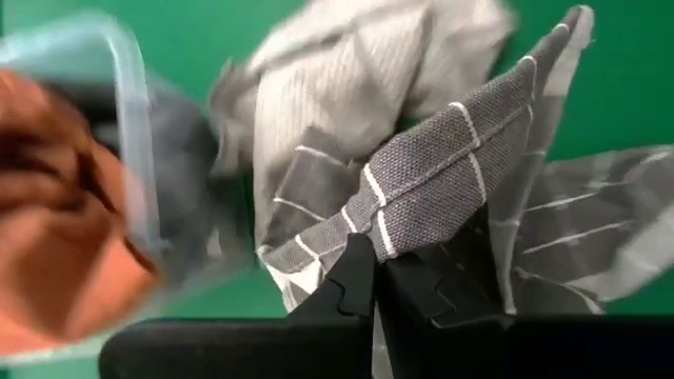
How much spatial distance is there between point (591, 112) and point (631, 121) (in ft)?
0.094

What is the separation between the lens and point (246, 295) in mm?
312

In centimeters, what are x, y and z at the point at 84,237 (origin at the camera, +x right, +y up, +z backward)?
(-13.2, -2.3, -17.4)

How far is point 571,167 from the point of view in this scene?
0.266 meters

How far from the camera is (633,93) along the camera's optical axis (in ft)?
0.871

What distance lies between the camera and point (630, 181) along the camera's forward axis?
0.253 meters

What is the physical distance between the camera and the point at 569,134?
273 mm

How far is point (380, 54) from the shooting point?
25.8cm

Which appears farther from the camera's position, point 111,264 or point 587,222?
point 587,222

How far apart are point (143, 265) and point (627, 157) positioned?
0.337 m

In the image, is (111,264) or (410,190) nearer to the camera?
(410,190)

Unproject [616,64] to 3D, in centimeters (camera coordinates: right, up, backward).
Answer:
(22.2, 10.3, -27.0)

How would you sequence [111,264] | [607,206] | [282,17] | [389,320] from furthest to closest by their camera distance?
[282,17] > [607,206] > [111,264] > [389,320]

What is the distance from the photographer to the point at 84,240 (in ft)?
0.571

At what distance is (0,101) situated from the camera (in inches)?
6.97

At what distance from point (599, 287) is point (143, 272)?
301 millimetres

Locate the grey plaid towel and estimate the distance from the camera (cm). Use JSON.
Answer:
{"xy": [442, 180], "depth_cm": 9.4}

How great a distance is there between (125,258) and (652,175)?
348mm
